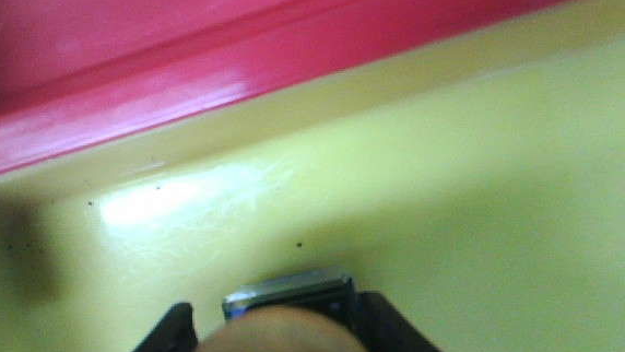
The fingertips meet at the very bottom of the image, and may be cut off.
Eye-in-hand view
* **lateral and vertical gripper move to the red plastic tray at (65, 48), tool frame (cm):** left by 6; up by 5
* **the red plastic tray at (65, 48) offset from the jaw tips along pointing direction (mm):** 65
